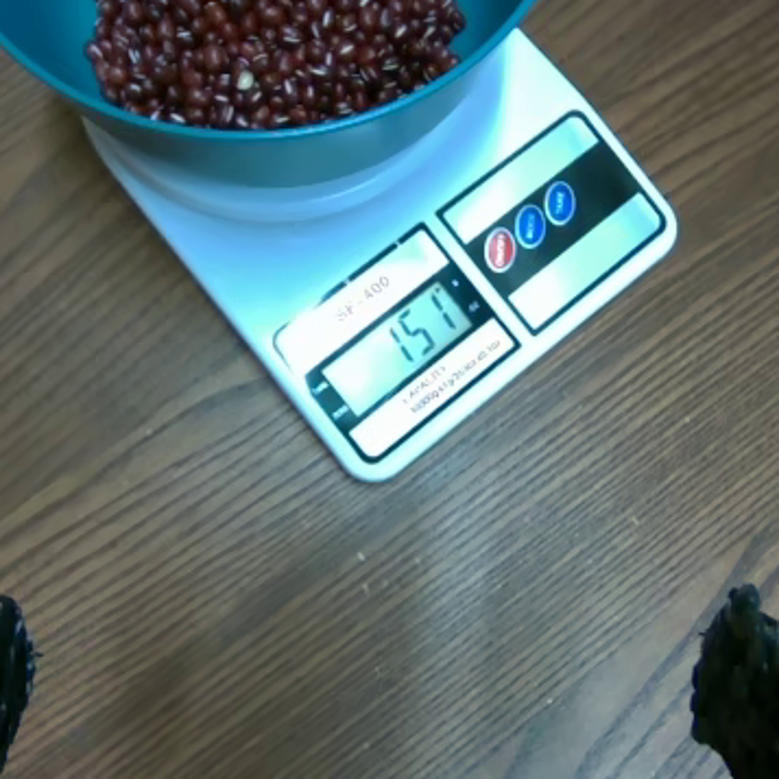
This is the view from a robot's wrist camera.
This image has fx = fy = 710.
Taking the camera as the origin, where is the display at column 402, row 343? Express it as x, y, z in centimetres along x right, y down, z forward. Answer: (0.8, -1.6, 24.4)
